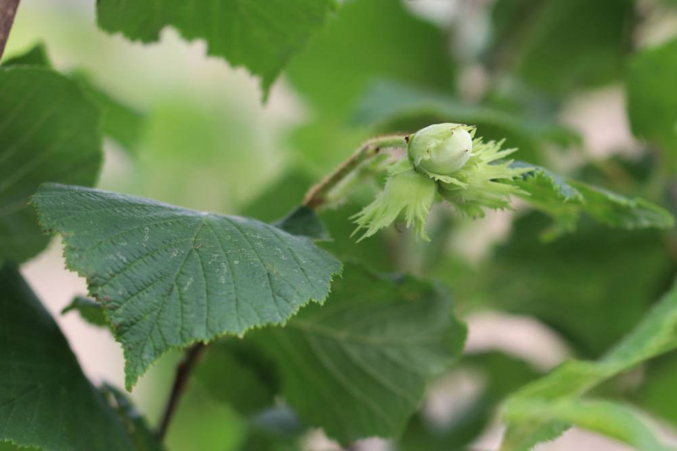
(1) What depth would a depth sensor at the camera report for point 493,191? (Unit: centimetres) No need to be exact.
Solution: 30 centimetres
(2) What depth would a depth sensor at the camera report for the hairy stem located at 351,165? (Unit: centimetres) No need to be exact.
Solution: 32 centimetres
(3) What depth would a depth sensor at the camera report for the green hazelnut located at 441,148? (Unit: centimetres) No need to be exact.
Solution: 28 centimetres
